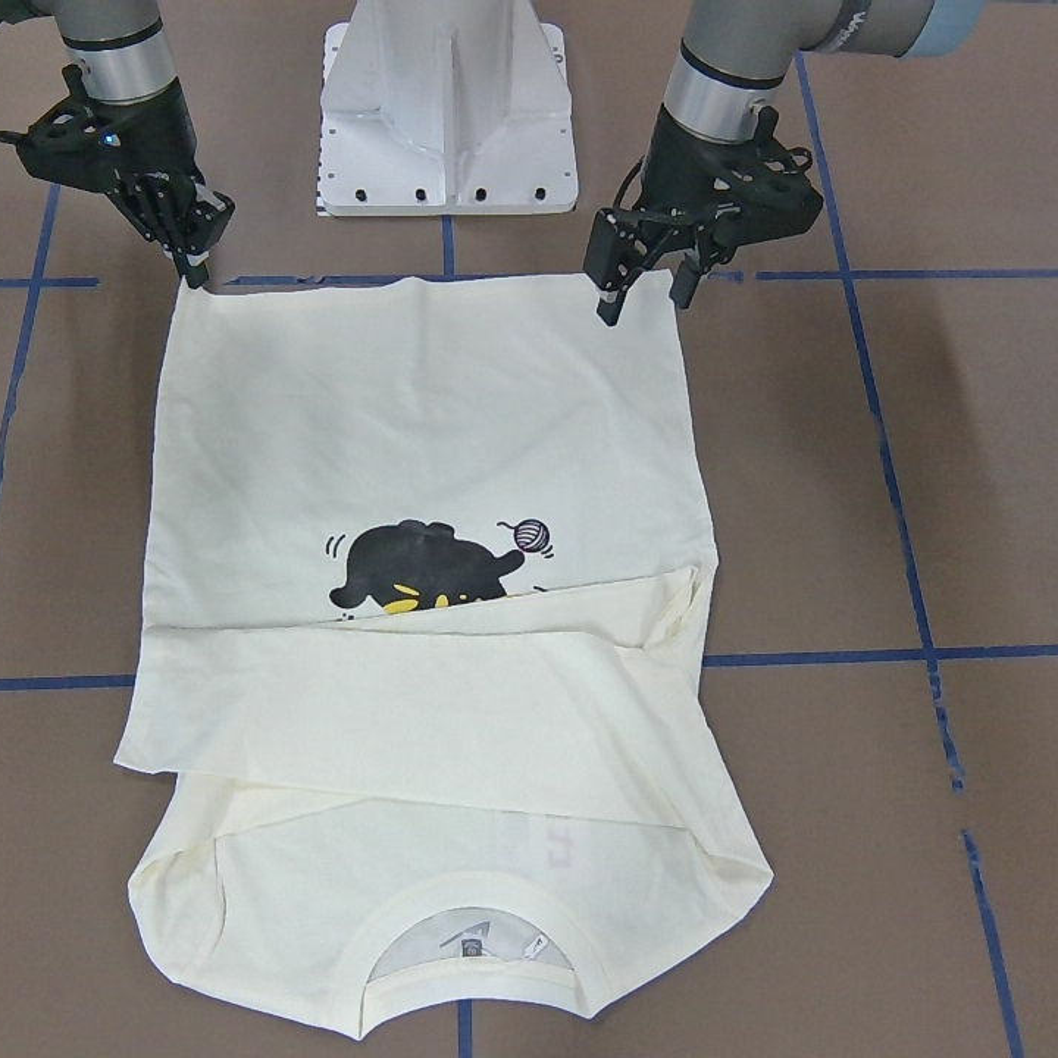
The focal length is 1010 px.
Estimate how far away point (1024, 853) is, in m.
0.789
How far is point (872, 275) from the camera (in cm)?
102.3
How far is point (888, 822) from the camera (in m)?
0.801
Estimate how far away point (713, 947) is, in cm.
75.2
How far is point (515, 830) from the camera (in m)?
0.777
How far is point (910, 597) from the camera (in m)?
0.882
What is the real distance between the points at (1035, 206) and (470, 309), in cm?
61.2
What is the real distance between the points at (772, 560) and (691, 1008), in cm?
36.9
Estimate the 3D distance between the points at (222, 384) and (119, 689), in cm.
29.3
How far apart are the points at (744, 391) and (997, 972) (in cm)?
52.5
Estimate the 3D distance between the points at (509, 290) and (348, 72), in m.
0.279
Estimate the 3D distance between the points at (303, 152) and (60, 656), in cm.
57.1
